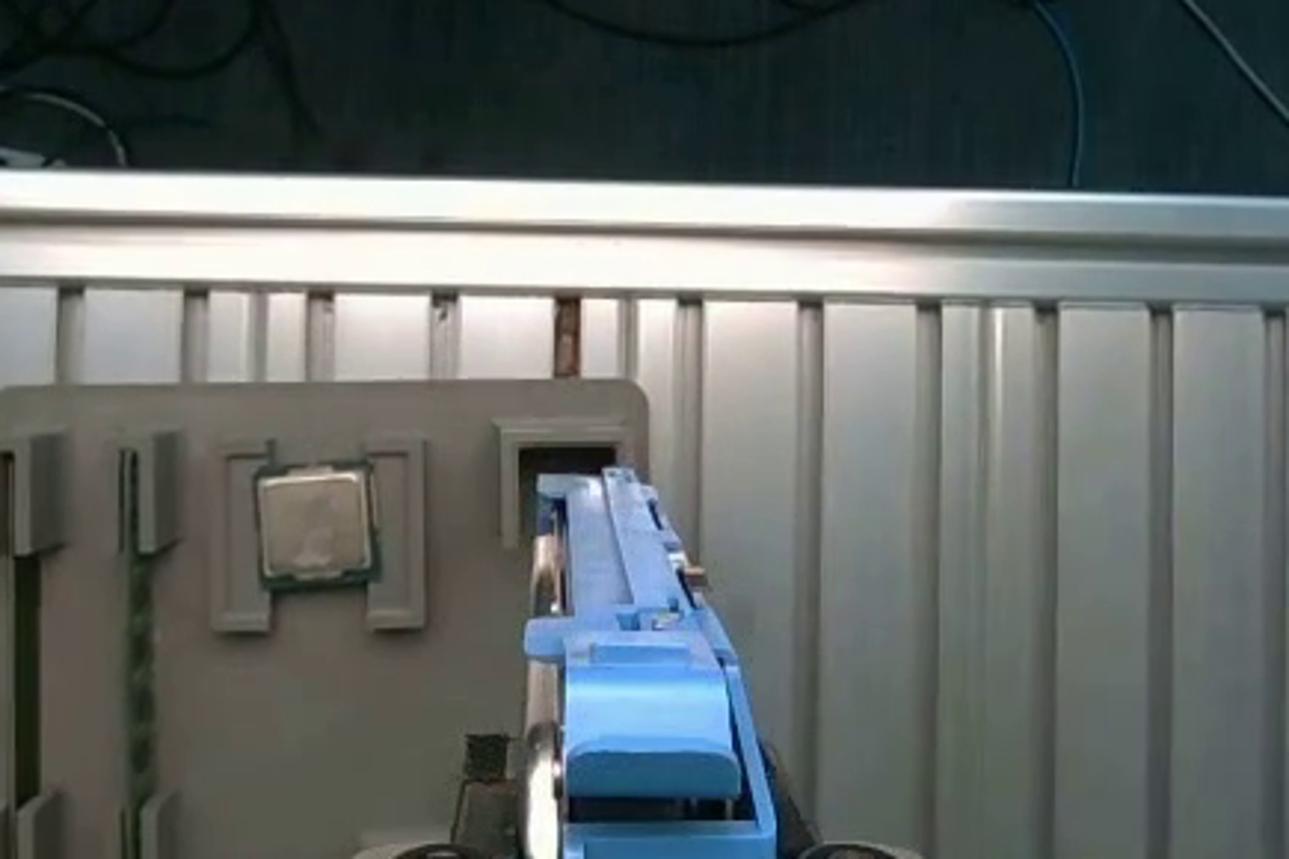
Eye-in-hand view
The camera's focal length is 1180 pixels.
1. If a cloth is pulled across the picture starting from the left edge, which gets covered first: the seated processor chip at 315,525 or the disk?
The seated processor chip.
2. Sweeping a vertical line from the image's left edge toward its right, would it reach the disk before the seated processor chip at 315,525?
No.
